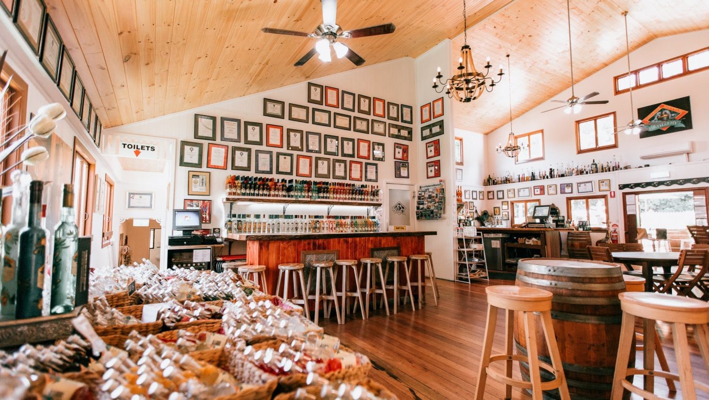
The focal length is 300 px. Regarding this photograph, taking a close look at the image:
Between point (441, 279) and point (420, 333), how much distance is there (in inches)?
139

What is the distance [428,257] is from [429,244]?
2570 millimetres

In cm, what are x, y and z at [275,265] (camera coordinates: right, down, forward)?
(-101, 84, 389)

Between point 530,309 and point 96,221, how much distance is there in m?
5.70

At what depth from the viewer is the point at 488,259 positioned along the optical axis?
24.6 ft

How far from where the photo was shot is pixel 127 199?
767 cm

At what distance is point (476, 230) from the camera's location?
6688mm

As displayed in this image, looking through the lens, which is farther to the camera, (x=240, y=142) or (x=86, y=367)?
(x=240, y=142)

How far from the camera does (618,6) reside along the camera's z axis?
21.3ft

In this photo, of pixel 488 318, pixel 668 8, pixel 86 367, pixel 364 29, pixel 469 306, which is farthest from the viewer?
pixel 668 8

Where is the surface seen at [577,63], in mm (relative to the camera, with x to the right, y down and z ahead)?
(6088, -3720, 8312)

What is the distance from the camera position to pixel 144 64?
306 centimetres

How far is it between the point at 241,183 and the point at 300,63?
90.6 inches

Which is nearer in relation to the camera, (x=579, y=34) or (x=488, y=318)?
(x=488, y=318)

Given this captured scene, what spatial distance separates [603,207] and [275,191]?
8820mm

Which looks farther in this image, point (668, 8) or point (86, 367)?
point (668, 8)

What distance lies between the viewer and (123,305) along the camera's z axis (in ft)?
4.67

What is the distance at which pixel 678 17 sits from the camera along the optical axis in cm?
681

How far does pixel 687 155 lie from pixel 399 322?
8436mm

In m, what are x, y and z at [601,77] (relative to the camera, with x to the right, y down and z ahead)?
(7.09, -3.50, 8.73)

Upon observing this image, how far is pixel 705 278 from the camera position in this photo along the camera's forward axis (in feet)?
13.0

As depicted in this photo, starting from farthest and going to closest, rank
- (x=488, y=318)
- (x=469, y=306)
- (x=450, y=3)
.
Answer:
1. (x=450, y=3)
2. (x=469, y=306)
3. (x=488, y=318)

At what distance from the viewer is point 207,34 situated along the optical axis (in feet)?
10.1
